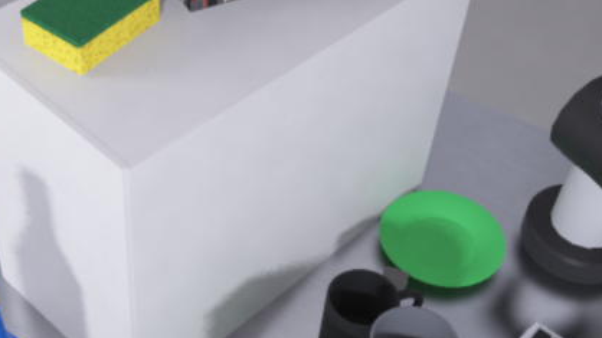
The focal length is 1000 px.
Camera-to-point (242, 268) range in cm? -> 97.8 centimetres
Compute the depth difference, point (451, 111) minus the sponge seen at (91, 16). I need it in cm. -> 51.4 centimetres
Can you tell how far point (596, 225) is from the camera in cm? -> 110.1 centimetres
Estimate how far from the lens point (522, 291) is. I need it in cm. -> 112.0 centimetres
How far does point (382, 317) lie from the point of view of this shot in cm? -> 94.4 centimetres
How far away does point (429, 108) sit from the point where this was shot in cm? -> 110.9 centimetres
